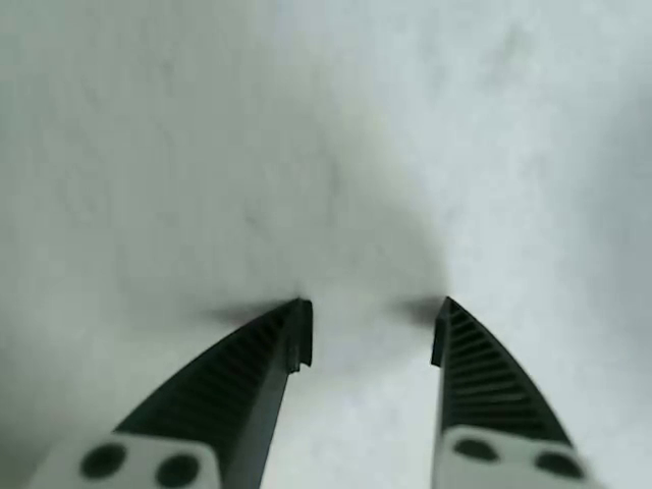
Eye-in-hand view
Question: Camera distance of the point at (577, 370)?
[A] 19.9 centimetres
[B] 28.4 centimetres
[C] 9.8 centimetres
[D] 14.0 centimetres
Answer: D

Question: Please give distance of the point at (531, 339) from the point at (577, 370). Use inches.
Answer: 0.7 inches

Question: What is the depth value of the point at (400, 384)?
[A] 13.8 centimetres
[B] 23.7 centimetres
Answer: A

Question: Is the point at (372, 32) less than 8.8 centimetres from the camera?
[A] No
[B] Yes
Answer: A

